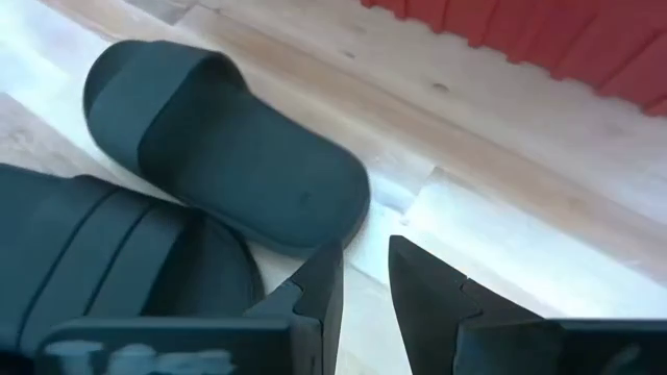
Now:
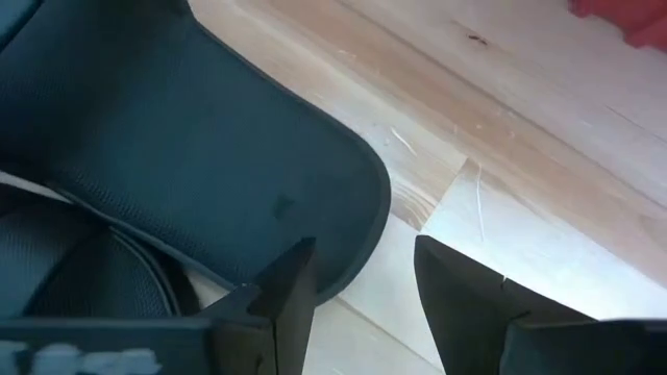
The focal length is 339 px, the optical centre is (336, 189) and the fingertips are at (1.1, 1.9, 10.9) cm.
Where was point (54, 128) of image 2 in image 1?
[171, 157]
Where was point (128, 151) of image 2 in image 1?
[212, 171]
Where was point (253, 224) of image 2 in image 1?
[289, 213]
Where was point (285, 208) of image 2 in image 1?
[306, 200]
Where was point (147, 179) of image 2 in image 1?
[223, 187]
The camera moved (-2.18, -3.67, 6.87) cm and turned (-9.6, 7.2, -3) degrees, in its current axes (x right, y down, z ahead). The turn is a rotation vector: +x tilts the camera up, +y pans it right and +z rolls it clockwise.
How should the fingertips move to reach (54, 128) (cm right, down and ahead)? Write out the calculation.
Same point in image 1: (171, 157)
Lens distortion: small
With the camera's turn undone = (171, 157) rotated by (9.6, -7.2, 3) degrees = (111, 83)
Parallax in x = 111 - 54 = 57 px
Pixels from centre = 111 - 336 = -225 px
Depth = (focal length * move right - pixels from centre * move ahead) / parallax = (339 * (-2.18) - (-225) * 6.87) / 57 = (-739.02 - (-1545.75)) / 57 = 806.73 / 57 = 14.2 cm
Right of the camera = (x - centre x) * depth / focal length = (54 - 336) * 14.2 / 339 = -11.8 cm
Down from the camera = (y - centre y) * depth / focal length = (128 - 189) * 14.2 / 339 = -2.6 cm
From the fingertips = (right, down, depth) - fingertips = (-11.8, -2.6, 14.2) - (1.1, 1.9, 10.9) = (-12.9, -4.5, 3.3) cm
Between the fingers? no
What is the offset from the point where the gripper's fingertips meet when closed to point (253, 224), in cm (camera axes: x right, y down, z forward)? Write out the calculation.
Same point in image 1: (289, 213)
Lens distortion: small
With the camera's turn undone = (289, 213) rotated by (9.6, -7.2, 3) degrees = (245, 152)
Parallax in y = 152 - 224 = -72 px
Pixels from centre = 152 - 189 = -37 px
Depth = (focal length * move down - pixels from centre * move ahead) / parallax = (339 * (-3.67) - (-37) * 6.87) / (-72) = (-1244.13 - (-254.19)) / (-72) = -989.94 / (-72) = 13.7 cm
Right of the camera = (x - centre x) * depth / focal length = (253 - 336) * 13.7 / 339 = -3.4 cm
Down from the camera = (y - centre y) * depth / focal length = (224 - 189) * 13.7 / 339 = 1.4 cm
From the fingertips = (right, down, depth) - fingertips = (-3.4, 1.4, 13.7) - (1.1, 1.9, 10.9) = (-4.5, -0.5, 2.8) cm
Between the fingers? no
